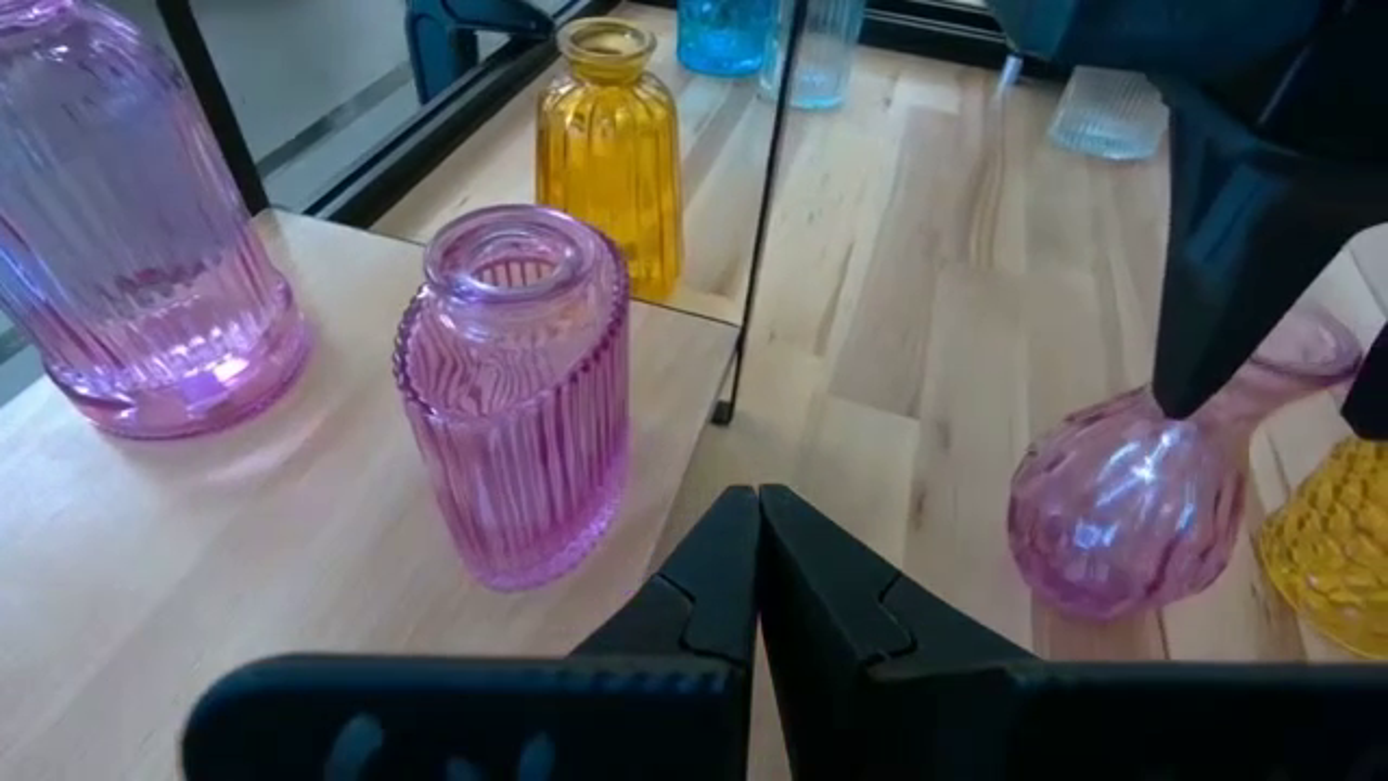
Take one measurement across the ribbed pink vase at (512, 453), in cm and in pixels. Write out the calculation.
True size ≈ 9.3 cm
Opposite edges: (512, 205), (512, 589)
Size in the image = 589 − 205 = 384 px
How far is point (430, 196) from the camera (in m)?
0.371
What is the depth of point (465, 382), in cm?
13.5
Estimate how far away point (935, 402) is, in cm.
29.4
